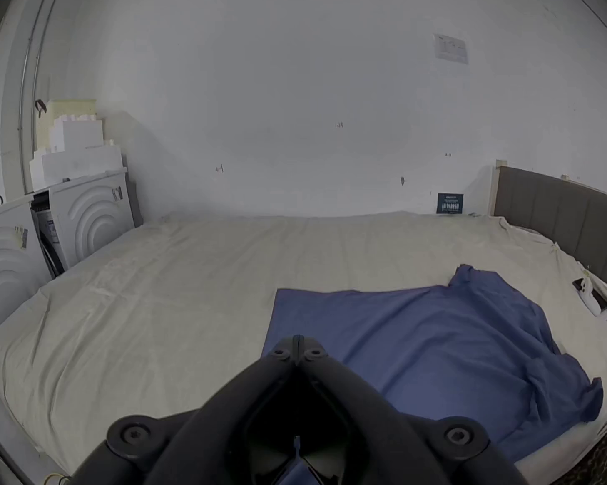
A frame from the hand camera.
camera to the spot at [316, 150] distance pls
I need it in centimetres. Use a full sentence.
The spot at [316, 150] lies at roughly 112 centimeters from the camera.

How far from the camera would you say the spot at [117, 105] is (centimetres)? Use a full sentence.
The camera is separated from the spot at [117, 105] by 103 centimeters.

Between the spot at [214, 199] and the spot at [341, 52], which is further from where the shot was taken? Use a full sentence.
Depth comparison of the spot at [341, 52] and the spot at [214, 199]: the farther is the spot at [214, 199].

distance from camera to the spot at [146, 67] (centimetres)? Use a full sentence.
The camera sees the spot at [146, 67] at a depth of 95 centimeters.

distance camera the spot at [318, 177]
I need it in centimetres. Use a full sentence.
Seen from the camera, the spot at [318, 177] lies at a depth of 117 centimeters.

